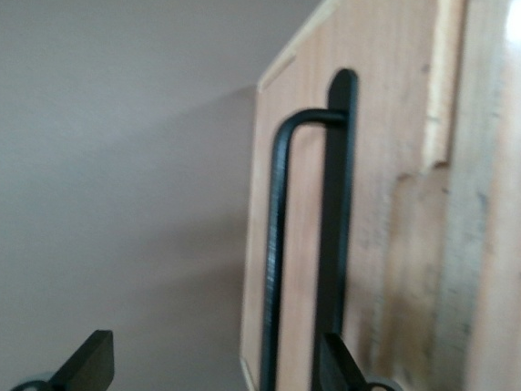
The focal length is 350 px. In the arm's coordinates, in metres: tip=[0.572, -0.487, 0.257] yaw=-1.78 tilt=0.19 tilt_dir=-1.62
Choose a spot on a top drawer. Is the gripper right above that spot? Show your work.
Top drawer: at (388, 256)
Spot straight below the gripper: (187, 222)
Gap right in the image ≈ 0.069 m
Gap up in the image ≈ 0.033 m (measured parallel to the ground, though from here the point appears below the landing spot)
Image right, in the arm's axes = (cos(yaw), sin(yaw)) = (cos(-1.78), sin(-1.78)) = (-0.208, -0.978)
Image up, in the arm's axes = (-sin(yaw), cos(yaw)) = (0.978, -0.208)
Move = gap right · image right + gap up · image up = 0.069 · (-0.208, -0.978) + 0.033 · (0.978, -0.208) = (0.018, -0.074) m
Target = tip + move = (0.572, -0.487) + (0.018, -0.074) = (0.590, -0.561) m
Distance to move = √(0.018² + (-0.074)²) = 0.076 m
Lined up (within 0.02 m)? 0.076 ≥ 0.02, so no
